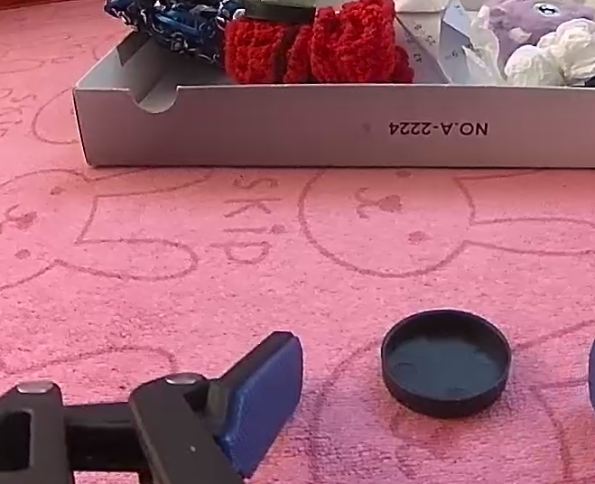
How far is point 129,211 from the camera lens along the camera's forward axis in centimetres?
24.6

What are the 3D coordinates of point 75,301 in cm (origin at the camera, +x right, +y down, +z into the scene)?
(-7.1, 1.9, 20.6)

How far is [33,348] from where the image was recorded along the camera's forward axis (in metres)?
0.190

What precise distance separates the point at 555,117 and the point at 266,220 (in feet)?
0.370

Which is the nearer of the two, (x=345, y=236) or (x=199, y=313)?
(x=199, y=313)

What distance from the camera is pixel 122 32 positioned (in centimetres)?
44.2

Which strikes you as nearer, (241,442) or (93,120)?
(241,442)

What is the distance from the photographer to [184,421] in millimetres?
93

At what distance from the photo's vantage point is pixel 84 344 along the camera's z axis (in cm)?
19.0

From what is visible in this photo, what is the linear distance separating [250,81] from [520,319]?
168 mm

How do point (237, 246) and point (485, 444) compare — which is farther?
point (237, 246)

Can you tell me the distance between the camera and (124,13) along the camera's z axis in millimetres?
305

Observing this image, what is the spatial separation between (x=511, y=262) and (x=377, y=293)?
0.146ft

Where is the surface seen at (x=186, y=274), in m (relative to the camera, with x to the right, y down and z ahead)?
(-0.036, 0.011, 0.213)

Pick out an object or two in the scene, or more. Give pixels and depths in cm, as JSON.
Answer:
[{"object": "black round lid", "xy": [446, 363], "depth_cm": 16.7}, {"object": "silver cardboard box", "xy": [431, 142], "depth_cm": 24.9}]

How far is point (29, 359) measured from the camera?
7.29 inches

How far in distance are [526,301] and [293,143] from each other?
11.1 cm

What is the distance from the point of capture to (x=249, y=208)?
0.796 feet
